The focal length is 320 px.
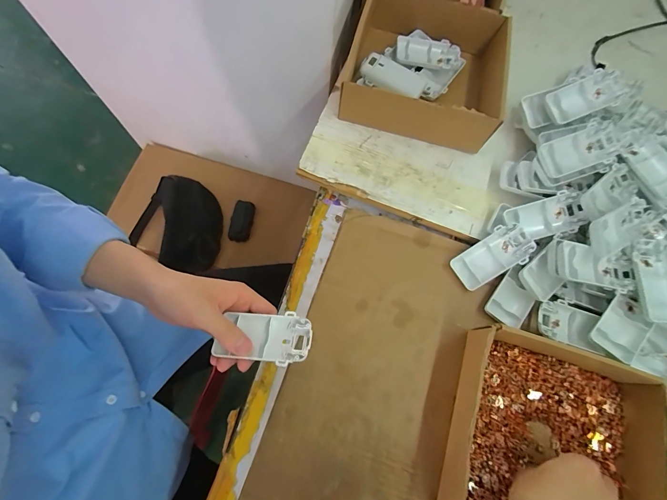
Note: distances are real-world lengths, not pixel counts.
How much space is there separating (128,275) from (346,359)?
249 millimetres

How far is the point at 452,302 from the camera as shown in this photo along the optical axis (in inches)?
15.97

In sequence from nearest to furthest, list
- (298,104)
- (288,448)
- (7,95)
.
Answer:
(288,448) < (298,104) < (7,95)

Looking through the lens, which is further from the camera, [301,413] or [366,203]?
[366,203]

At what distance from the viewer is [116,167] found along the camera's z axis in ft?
3.89

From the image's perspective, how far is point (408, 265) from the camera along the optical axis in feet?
1.39

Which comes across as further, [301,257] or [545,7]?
[545,7]

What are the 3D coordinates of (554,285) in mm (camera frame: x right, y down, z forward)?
(262, 43, 383)

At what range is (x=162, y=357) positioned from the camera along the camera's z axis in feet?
1.55

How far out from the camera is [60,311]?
0.40 m

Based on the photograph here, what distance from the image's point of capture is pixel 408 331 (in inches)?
15.46

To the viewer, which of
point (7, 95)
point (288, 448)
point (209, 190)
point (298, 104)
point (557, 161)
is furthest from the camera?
point (7, 95)

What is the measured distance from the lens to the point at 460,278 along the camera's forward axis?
0.41 m

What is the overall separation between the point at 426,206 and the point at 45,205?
442 millimetres

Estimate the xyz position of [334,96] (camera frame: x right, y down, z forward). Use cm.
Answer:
(0.2, -22.6, 47.6)

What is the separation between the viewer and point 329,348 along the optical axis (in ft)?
1.27

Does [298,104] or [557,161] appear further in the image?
[298,104]

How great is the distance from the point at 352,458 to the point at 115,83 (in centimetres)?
78.9

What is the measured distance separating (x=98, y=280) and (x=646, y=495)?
0.57 metres

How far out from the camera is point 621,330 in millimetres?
364

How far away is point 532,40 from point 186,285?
0.65 m

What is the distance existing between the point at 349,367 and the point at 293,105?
436 millimetres

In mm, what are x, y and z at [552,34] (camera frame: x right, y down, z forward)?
(367, -362, 543)
